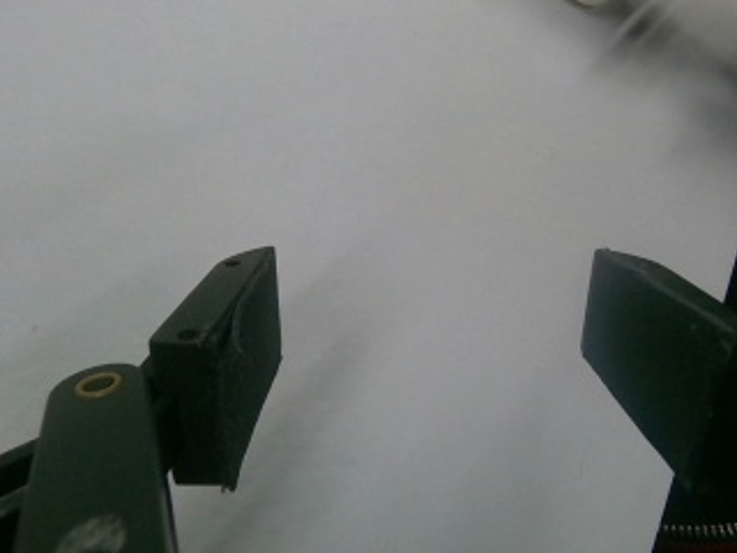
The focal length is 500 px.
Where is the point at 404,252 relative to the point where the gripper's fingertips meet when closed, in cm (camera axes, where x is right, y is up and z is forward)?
(0.1, 1.1, 7.7)

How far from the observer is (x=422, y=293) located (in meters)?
0.182

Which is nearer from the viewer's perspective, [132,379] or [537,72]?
[132,379]

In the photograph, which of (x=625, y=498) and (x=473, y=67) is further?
(x=473, y=67)

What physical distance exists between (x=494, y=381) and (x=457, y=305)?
1.19 inches

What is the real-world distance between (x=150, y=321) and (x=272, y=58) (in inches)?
5.05

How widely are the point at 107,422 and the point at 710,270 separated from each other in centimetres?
26.4

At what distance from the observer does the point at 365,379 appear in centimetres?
16.0

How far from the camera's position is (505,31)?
280 mm

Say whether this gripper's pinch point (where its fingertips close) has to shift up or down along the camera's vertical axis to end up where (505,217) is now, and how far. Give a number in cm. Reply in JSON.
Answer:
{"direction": "up", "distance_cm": 2.7}

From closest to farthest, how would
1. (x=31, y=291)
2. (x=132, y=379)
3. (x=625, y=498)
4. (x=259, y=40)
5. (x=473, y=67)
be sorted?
(x=132, y=379), (x=31, y=291), (x=625, y=498), (x=259, y=40), (x=473, y=67)

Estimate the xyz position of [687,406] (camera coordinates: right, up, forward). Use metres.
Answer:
(0.050, -0.020, 0.076)

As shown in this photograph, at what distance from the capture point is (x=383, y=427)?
0.508 feet

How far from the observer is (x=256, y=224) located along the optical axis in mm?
175

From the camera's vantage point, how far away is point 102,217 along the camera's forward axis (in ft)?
0.526

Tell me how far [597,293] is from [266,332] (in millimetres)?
71

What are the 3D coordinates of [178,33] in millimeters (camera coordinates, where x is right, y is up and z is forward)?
(-78, 100, 207)

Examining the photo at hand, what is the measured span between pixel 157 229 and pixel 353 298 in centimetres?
6.8

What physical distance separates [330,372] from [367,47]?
0.161m

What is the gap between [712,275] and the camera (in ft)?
0.768

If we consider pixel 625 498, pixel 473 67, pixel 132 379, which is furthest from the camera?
pixel 473 67

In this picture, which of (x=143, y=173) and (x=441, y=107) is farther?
(x=441, y=107)

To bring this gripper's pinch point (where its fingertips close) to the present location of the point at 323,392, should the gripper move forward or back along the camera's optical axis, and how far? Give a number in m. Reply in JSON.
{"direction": "forward", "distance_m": 0.043}

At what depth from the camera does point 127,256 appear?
15.7 cm

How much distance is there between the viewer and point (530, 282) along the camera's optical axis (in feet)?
0.655

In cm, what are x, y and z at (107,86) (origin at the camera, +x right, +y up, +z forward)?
(-9.5, 6.9, 18.4)

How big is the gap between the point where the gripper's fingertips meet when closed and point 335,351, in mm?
60
